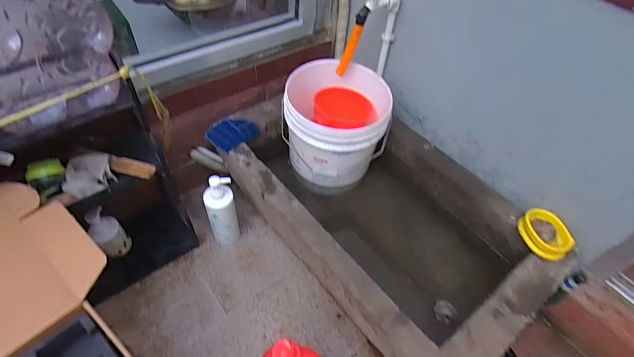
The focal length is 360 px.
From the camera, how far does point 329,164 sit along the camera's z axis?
103.0 centimetres

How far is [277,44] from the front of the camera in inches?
43.70

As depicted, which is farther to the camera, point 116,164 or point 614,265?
point 614,265

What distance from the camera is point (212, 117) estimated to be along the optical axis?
1.091 meters

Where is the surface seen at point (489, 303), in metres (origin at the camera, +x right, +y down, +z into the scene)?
(0.387, 0.279, 0.803)

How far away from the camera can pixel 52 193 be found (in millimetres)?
808

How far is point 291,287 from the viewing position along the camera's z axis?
3.554ft

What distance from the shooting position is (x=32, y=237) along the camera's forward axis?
0.721 m

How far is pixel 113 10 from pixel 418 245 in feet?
4.532

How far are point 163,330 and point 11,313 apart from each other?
0.394m

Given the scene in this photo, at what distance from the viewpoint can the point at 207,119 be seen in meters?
1.087

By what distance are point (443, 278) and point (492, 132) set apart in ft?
1.399

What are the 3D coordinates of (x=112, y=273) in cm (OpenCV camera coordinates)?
(-57.9, 27.0, 102.6)

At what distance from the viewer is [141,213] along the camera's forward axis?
3.575ft

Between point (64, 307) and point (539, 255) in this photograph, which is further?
point (539, 255)

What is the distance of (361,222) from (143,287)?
0.682m

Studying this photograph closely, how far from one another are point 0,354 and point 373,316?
0.657 m

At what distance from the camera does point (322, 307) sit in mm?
1048

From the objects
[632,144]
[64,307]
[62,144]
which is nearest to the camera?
[64,307]

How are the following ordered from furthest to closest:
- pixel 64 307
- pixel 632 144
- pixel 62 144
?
pixel 62 144 > pixel 632 144 > pixel 64 307

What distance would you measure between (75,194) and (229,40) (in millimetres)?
565

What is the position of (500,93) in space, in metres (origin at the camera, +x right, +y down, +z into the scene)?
(0.460, -0.214, 0.916)
